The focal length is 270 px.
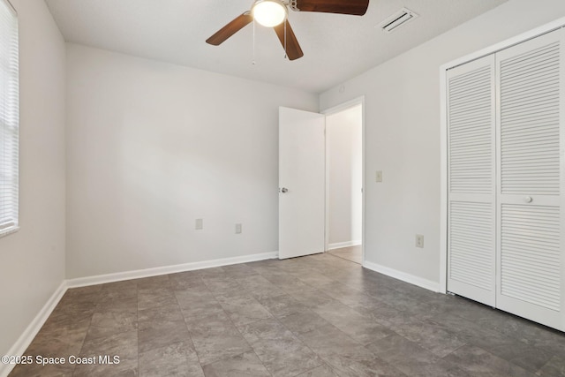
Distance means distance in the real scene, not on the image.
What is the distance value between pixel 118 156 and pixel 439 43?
3.42 metres

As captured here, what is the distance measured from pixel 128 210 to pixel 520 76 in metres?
3.75

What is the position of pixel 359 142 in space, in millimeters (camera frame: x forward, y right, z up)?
(4719, 1337, 795)

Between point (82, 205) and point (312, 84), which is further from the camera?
point (312, 84)

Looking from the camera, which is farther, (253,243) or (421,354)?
(253,243)

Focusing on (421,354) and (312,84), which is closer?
(421,354)

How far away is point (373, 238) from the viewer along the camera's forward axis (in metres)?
3.27

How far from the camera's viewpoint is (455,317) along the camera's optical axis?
2.09 m

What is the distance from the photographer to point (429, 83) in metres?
2.67

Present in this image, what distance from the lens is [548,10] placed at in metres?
1.91

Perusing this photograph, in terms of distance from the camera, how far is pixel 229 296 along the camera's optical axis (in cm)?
250

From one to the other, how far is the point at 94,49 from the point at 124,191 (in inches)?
58.8

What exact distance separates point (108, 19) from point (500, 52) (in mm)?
3243

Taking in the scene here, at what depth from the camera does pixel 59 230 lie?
98.6 inches

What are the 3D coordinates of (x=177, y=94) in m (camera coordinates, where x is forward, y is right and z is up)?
(3.22, -1.25, 1.12)

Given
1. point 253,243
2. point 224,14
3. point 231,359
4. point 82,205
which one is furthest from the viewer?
point 253,243

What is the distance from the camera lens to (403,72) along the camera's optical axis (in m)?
2.91

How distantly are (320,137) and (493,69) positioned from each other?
220 centimetres

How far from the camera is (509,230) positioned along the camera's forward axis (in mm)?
2123

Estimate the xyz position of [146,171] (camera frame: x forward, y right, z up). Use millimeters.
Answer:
(3059, -1520, 188)

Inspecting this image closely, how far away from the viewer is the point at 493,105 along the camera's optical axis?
86.7 inches

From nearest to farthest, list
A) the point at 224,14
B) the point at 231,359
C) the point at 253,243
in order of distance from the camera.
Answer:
the point at 231,359, the point at 224,14, the point at 253,243

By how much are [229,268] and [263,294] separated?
922mm
